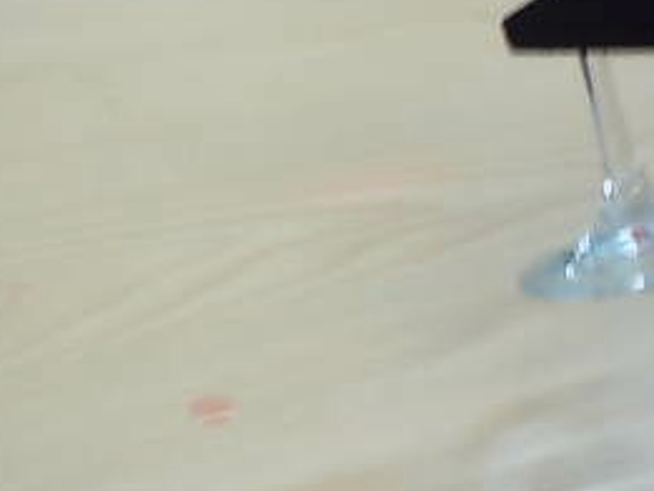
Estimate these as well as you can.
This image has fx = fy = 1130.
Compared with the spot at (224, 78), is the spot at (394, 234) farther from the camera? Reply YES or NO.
NO
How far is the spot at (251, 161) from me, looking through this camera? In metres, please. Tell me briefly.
That's 0.516 m.
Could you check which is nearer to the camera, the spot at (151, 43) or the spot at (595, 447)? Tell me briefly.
The spot at (595, 447) is closest.
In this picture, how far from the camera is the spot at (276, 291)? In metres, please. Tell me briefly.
About 0.424 m.
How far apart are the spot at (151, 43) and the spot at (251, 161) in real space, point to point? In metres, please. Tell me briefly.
Best guess: 0.156 m.
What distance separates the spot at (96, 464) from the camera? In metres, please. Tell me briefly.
Depth: 0.331 m.
